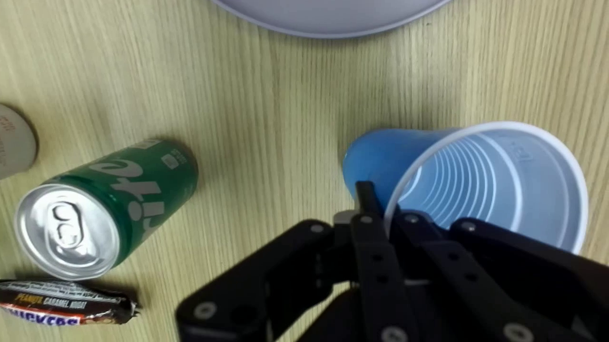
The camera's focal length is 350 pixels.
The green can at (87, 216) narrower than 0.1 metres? yes
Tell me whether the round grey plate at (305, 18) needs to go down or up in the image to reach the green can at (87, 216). down
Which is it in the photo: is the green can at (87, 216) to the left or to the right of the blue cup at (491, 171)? left
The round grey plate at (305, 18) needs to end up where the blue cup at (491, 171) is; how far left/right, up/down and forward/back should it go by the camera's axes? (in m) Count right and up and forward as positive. (0.099, -0.100, -0.040)
